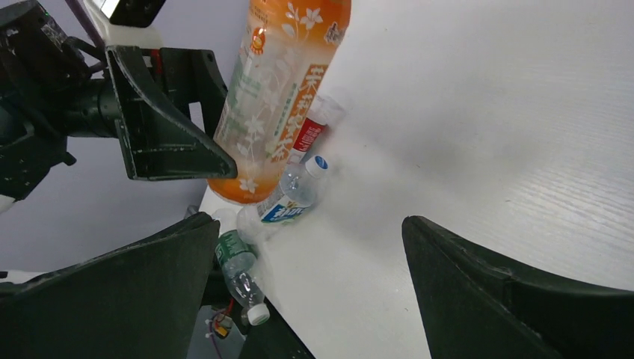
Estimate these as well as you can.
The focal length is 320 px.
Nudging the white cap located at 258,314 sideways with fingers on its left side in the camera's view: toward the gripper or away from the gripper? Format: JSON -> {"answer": "toward the gripper"}
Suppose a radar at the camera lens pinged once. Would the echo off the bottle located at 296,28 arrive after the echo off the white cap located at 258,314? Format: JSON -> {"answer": "no"}
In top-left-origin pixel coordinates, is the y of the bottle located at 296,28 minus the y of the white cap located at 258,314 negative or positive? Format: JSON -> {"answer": "negative"}
